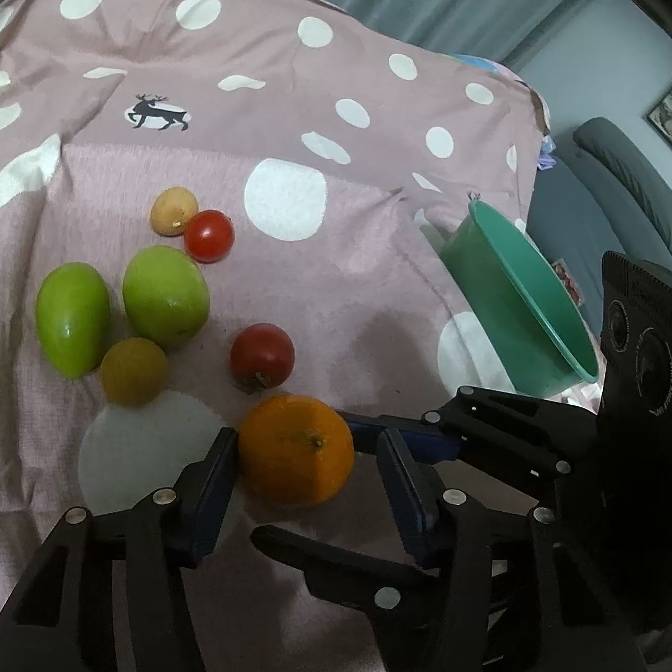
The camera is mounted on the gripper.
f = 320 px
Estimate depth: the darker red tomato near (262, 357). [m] 0.129 m
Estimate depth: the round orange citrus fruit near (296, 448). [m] 0.099 m
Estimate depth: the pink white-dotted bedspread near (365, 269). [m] 0.223 m
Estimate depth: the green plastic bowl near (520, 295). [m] 0.179 m
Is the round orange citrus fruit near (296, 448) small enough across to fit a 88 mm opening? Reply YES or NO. YES
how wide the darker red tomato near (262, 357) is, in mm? 29 mm
